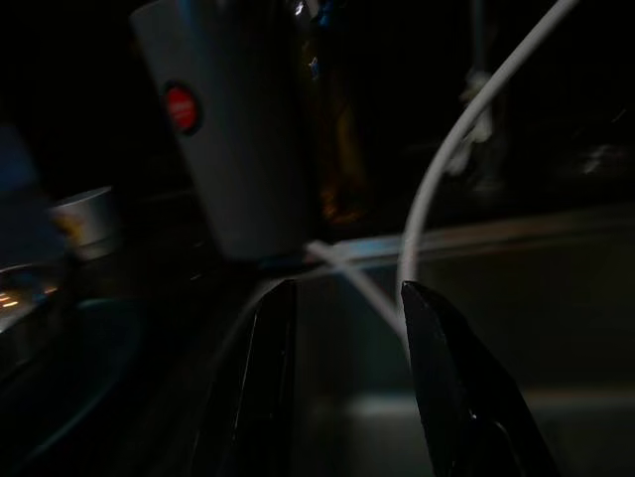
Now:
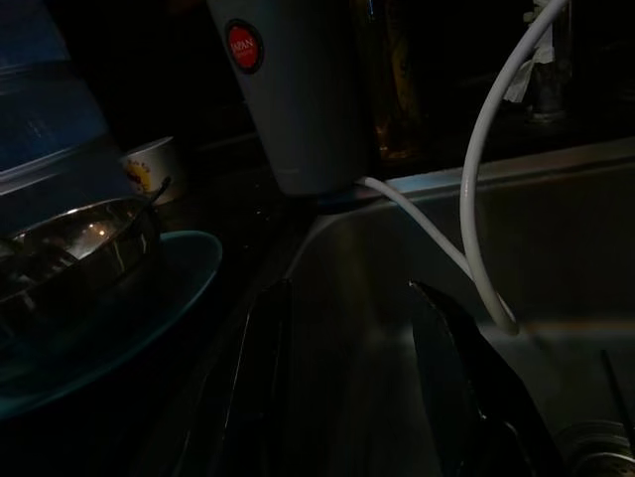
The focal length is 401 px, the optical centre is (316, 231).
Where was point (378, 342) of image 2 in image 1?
[322, 415]
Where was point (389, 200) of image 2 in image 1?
[332, 266]
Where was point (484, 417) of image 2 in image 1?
on the gripper
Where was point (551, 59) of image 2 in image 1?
[488, 135]
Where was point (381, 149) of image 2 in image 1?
[327, 212]
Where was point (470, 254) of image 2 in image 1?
hidden
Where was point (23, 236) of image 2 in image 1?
out of view
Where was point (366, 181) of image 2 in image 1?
[309, 246]
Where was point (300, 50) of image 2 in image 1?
[242, 114]
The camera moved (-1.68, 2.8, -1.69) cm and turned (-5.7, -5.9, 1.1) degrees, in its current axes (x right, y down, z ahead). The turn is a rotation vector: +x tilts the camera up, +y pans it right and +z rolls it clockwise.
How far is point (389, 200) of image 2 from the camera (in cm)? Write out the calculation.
In image 1: (332, 266)
Lens distortion: small
Without the rotation = (332, 266) rotated by (5.7, 5.9, -1.1) degrees = (374, 225)
Parallax in y = 225 − 200 = 25 px
Pixels from centre = 225 − 231 = -6 px
Depth = (focal length × move down − pixels from centre × move ahead) ÷ parallax = (401 × 2.8 − (-6) × (-1.69)) ÷ 25 = (1122.8 − 10.14) ÷ 25 = 1112.66 ÷ 25 = 44.5 cm
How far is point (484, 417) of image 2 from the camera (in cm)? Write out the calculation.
In image 1: it moves with the camera, so can't triangulate
Depth ≈ 6.5 cm
